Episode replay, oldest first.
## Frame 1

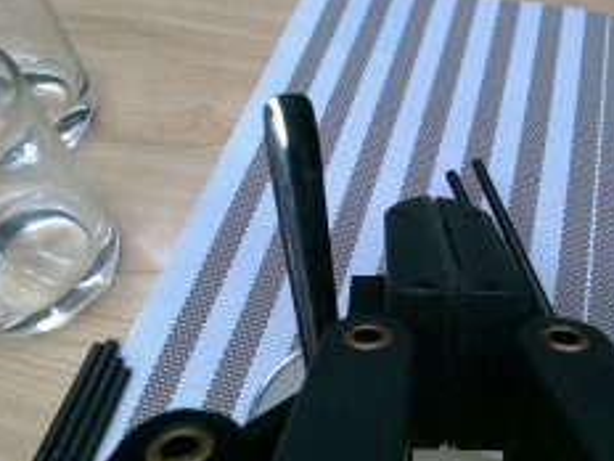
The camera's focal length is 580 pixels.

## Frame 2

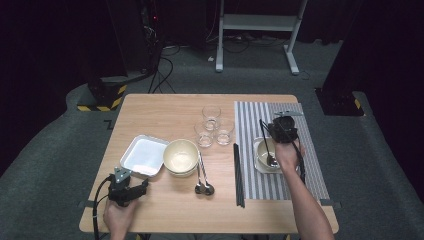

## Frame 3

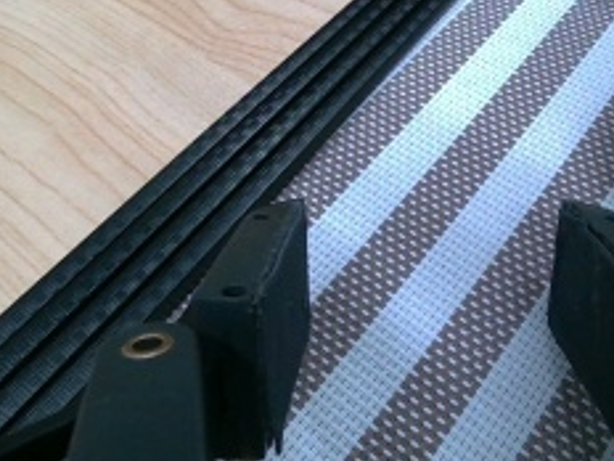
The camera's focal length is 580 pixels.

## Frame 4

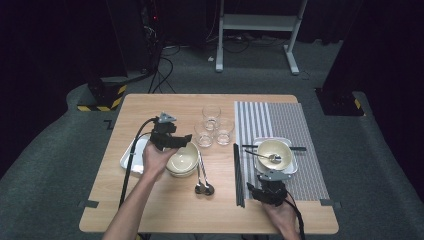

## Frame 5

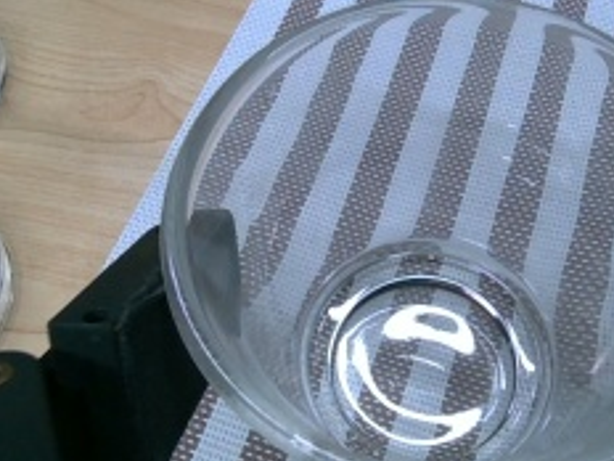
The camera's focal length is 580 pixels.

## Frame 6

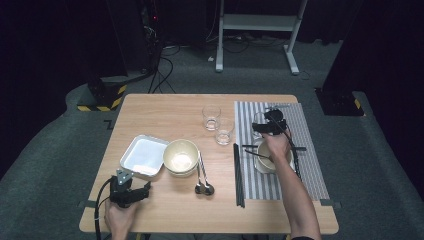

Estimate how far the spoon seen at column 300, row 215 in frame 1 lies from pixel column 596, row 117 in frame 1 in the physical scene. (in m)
~0.205 m

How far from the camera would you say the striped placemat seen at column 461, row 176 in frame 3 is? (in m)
The camera is 0.122 m from the striped placemat seen at column 461, row 176 in frame 3.

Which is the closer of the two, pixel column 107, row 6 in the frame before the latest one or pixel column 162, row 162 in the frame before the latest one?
Pixel column 162, row 162 in the frame before the latest one is the nearer one.

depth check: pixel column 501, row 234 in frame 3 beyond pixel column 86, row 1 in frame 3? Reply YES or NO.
NO

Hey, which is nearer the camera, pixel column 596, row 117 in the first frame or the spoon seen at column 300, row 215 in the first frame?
The spoon seen at column 300, row 215 in the first frame is in front.

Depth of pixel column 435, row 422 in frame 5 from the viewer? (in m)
Pixel column 435, row 422 in frame 5 sits about 0.119 m away.

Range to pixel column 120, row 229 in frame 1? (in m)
Close to 0.251 m.

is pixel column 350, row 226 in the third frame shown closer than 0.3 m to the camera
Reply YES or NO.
YES

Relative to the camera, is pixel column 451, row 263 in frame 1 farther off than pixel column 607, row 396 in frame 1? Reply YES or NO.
YES

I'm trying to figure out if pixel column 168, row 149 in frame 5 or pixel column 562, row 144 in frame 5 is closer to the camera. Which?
Pixel column 562, row 144 in frame 5, it seems.

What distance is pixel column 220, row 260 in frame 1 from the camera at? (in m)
0.236 m or so.

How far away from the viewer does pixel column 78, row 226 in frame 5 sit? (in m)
0.184 m or so.

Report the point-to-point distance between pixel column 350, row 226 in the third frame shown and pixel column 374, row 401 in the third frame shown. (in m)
0.036 m

